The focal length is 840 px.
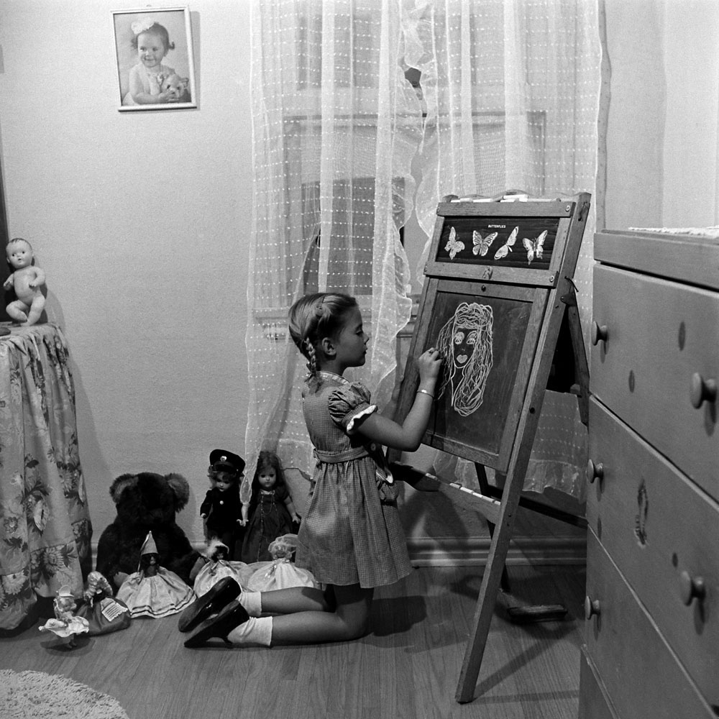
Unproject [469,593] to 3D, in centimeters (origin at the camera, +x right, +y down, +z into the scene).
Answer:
(31, 67, 240)

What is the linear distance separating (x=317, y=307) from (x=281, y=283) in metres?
0.34

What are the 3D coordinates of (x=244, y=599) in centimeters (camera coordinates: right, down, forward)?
(-30, 63, 220)

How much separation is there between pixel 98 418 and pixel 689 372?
198 cm

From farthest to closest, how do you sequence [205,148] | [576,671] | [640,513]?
[205,148] → [576,671] → [640,513]

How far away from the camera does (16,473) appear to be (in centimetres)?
217

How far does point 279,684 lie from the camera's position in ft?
6.40

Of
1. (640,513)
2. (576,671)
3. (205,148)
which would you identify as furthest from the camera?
(205,148)

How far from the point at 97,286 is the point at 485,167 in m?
1.19

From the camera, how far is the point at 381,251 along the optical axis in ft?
7.40

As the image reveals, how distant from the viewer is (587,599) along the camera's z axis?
149 centimetres

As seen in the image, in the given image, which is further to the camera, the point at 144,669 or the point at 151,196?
the point at 151,196

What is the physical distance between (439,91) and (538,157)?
313 millimetres

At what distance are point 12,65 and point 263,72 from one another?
2.47 feet

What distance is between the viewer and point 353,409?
6.63 ft

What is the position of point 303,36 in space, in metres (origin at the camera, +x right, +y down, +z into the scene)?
(-0.15, -0.85, 2.23)

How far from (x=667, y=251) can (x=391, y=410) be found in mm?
1375

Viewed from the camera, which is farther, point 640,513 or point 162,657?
point 162,657

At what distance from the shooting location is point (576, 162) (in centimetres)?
222

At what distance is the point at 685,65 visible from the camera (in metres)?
2.30

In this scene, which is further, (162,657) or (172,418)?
(172,418)

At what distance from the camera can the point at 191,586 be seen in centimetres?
244

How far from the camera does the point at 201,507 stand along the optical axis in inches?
99.6
